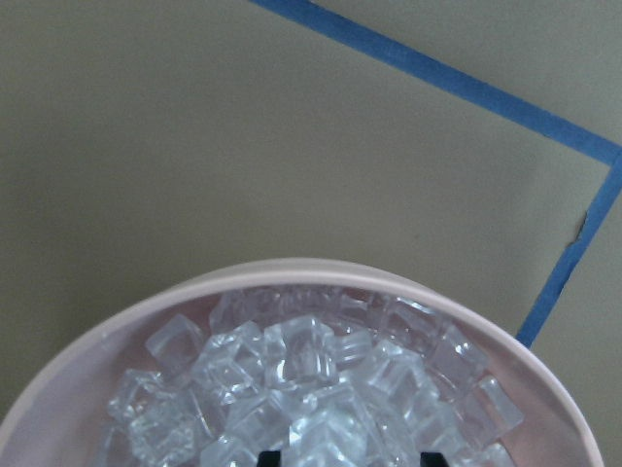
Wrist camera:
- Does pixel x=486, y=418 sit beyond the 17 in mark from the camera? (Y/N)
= N
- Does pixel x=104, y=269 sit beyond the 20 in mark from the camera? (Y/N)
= N
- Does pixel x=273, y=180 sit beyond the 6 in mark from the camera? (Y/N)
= Y
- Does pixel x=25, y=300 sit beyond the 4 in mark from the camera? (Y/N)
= Y
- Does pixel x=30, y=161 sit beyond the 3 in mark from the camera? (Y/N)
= Y
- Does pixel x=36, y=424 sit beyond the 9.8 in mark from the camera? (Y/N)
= N
